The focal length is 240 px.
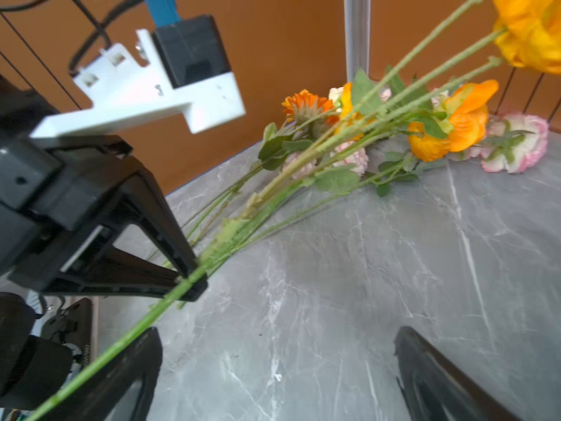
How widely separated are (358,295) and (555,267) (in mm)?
202

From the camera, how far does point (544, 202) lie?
29.8 centimetres

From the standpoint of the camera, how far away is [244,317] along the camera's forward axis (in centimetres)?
30.0

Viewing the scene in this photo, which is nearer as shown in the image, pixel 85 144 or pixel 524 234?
pixel 85 144

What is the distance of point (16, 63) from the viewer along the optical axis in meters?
0.350

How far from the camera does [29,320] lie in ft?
0.849

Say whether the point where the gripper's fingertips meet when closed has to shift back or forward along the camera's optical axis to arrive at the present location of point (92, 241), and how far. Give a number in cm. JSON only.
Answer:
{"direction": "forward", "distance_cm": 2.1}

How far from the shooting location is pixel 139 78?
113 millimetres

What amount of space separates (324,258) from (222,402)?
18.8cm

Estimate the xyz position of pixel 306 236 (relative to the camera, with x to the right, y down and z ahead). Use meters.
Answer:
(0.038, 0.036, 0.352)

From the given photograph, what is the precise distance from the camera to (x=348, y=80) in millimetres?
668

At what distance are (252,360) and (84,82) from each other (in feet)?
0.894

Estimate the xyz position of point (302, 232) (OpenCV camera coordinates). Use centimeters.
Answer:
(3.3, 3.0, 35.9)

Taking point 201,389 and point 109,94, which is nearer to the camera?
point 109,94

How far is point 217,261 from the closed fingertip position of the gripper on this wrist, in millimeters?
75

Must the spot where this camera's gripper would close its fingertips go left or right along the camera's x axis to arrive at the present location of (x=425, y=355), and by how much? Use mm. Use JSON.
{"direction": "right", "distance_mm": 48}

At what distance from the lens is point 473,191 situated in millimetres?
334

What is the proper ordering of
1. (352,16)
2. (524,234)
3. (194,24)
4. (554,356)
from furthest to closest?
(352,16) > (524,234) > (554,356) > (194,24)

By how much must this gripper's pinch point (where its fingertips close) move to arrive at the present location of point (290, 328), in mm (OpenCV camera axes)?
(13, 80, 184)

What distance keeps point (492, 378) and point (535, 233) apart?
0.171 metres

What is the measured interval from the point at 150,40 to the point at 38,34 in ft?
1.400

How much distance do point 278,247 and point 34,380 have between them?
1.002 feet

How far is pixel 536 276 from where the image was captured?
253 millimetres

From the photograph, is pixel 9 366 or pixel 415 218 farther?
pixel 415 218

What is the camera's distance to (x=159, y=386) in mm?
275

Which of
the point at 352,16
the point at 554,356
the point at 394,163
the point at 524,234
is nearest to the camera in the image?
the point at 554,356

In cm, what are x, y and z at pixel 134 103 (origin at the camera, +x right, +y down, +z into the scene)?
(-6.6, -4.5, 10.5)
